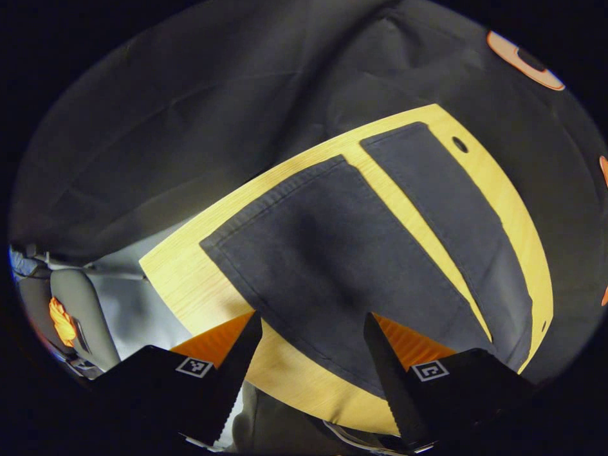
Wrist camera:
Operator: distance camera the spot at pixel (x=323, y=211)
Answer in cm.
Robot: 25.9cm
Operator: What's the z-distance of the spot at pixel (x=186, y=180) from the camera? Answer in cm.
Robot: 70.8cm
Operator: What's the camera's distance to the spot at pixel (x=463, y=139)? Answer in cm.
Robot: 35.5cm
